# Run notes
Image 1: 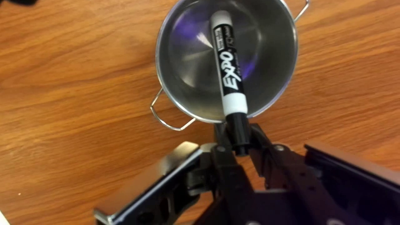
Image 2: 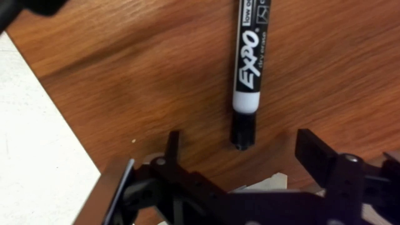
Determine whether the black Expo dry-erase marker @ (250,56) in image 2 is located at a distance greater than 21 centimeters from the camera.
no
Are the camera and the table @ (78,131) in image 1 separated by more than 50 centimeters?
no
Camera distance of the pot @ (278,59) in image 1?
Maybe 17.6 centimeters.
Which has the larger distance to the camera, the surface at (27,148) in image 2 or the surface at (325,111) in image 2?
The surface at (27,148) in image 2, it's more distant.
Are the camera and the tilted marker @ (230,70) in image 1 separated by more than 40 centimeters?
no
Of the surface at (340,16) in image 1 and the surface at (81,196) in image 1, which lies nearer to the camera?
That's the surface at (340,16) in image 1.
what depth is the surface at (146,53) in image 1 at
It's about 20.9 centimeters away.
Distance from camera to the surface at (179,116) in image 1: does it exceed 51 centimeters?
no
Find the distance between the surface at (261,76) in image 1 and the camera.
19.7 centimeters or so.
